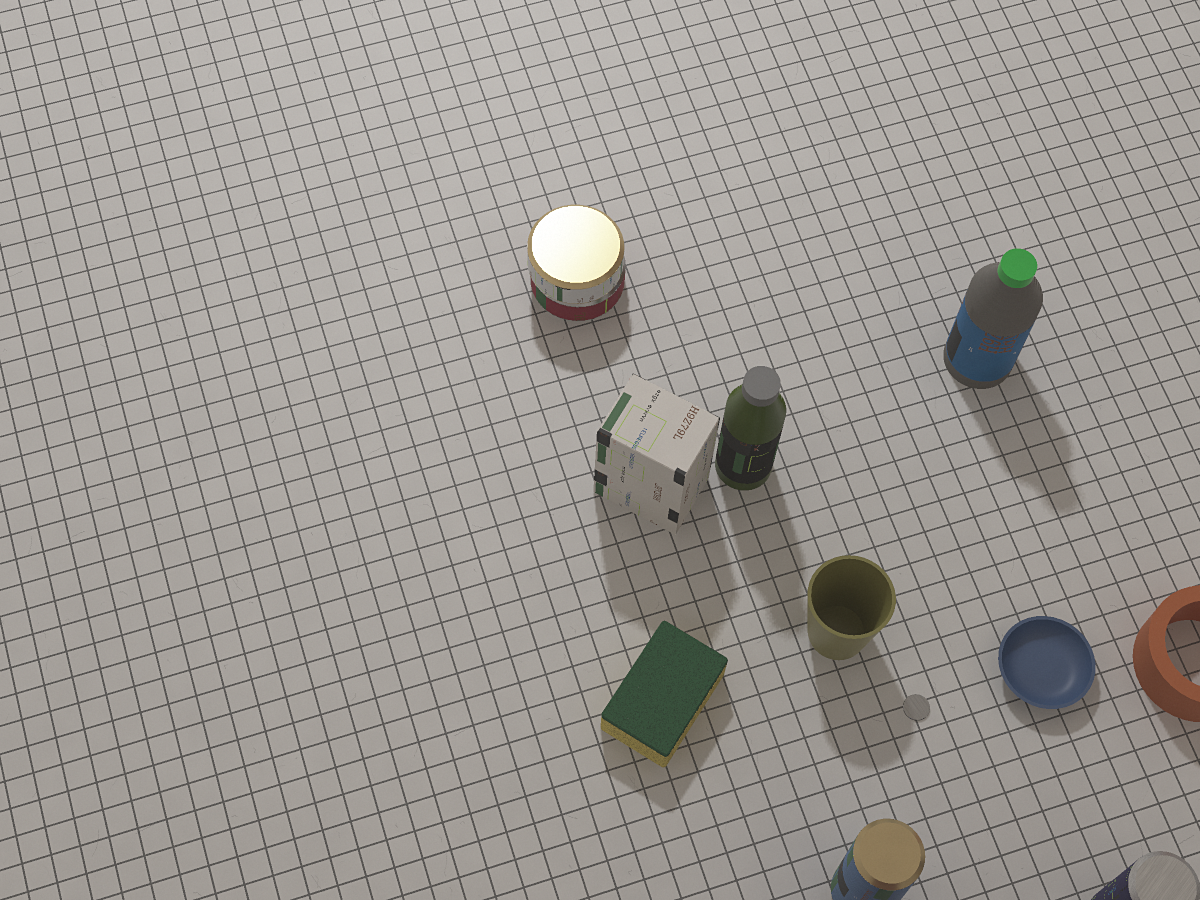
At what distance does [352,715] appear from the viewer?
1.63 meters

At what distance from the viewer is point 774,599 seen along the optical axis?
168.1cm

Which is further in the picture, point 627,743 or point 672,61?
point 672,61

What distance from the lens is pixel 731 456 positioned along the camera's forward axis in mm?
1670

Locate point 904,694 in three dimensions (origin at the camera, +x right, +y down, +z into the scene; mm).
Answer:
(252, 202, 1650)

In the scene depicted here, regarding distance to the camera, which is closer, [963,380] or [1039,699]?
[1039,699]

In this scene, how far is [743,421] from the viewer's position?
1.61 metres

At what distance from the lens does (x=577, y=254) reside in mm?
1733

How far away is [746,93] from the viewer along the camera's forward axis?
1890mm

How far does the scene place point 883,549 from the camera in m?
1.70

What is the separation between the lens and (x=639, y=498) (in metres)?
1.68

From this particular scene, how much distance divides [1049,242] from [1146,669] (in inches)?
16.57

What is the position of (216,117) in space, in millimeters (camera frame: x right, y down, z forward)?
(-359, -311, 1864)

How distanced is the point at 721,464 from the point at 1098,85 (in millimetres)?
557

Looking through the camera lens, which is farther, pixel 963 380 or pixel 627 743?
pixel 963 380

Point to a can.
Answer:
(880,863)

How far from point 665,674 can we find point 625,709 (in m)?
0.04

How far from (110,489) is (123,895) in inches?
13.74
